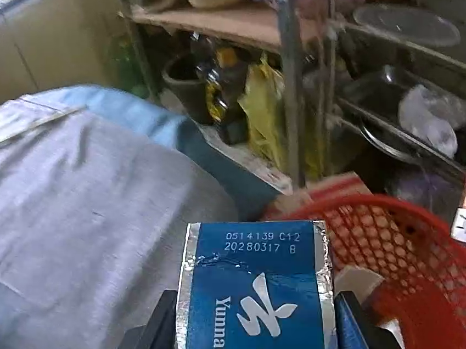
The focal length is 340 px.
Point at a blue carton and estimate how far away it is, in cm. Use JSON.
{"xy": [257, 337], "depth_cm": 10.0}
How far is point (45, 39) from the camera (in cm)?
113.6
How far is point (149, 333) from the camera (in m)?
0.091
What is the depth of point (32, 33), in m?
1.075
